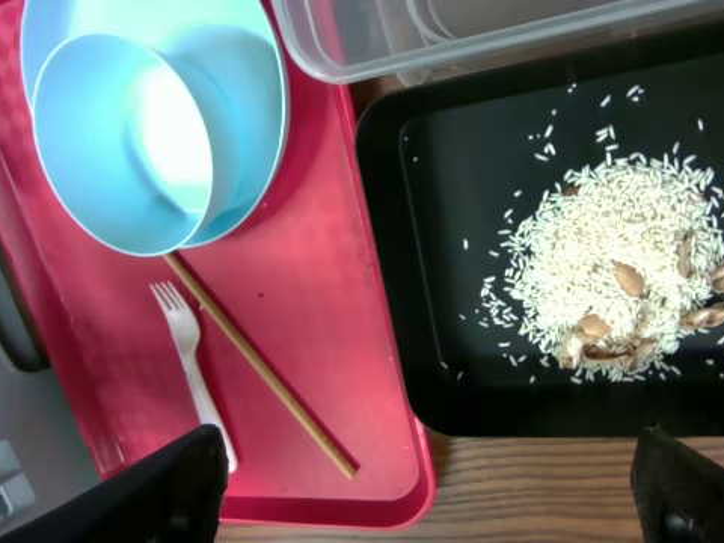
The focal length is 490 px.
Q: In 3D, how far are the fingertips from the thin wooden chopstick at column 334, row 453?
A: Close to 27.9 cm.
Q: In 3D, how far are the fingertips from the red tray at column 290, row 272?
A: Close to 24.0 cm.
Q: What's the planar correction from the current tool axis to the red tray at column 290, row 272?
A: Aligning the claw with the red tray at column 290, row 272 in gripper coordinates takes 9.0 cm left and 6.1 cm down.
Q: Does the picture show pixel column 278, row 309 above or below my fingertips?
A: Pixel column 278, row 309 appears above the fingertips in the picture.
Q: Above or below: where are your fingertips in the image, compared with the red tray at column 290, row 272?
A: The fingertips appear below the red tray at column 290, row 272 in the image.
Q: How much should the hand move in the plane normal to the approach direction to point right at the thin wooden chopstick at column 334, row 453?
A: It's 6.8 cm left and 19.2 cm down in the gripper's frame.
